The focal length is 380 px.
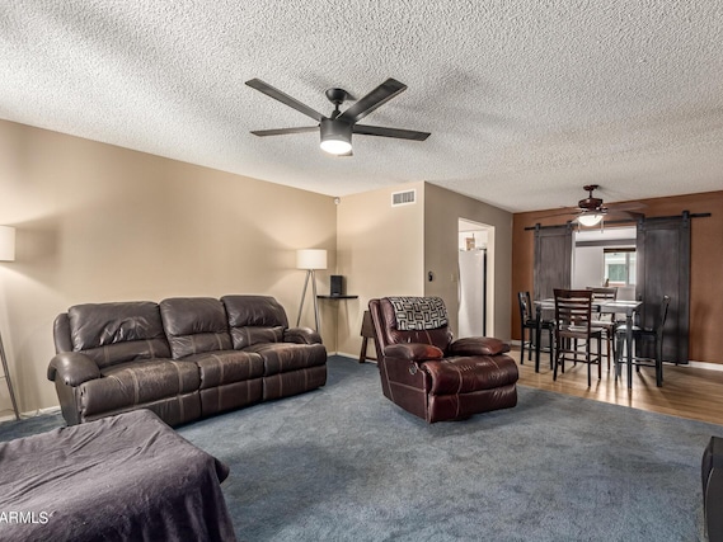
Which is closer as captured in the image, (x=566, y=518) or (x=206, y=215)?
(x=566, y=518)

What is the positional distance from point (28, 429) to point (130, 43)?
2.89 meters

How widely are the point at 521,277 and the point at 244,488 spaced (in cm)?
591

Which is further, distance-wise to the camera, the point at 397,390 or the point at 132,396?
the point at 397,390

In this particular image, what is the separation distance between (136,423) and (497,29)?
2643 mm

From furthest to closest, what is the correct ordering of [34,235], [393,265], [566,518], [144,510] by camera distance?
[393,265], [34,235], [566,518], [144,510]

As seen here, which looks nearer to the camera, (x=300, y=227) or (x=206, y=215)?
(x=206, y=215)

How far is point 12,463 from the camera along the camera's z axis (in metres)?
1.53

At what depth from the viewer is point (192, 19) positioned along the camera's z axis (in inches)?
73.1

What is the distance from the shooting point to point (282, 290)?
16.9ft

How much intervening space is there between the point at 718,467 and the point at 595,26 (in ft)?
6.67

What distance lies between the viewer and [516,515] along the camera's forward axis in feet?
6.10

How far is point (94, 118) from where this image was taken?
3065 millimetres

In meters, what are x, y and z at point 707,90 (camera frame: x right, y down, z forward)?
(2.21, -1.15, 2.42)

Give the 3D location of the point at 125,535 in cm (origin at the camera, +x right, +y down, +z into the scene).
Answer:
(-78, 87, 126)

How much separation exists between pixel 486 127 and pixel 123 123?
2.97 m

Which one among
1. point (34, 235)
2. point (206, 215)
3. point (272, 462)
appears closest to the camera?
point (272, 462)

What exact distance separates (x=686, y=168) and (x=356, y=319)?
14.2 ft

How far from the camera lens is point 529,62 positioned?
7.08 ft

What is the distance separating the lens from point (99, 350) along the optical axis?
313 cm

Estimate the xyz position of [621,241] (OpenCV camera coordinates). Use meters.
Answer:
(6.19, -0.69, 9.00)

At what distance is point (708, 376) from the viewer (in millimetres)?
4610

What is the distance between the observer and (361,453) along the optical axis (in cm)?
253
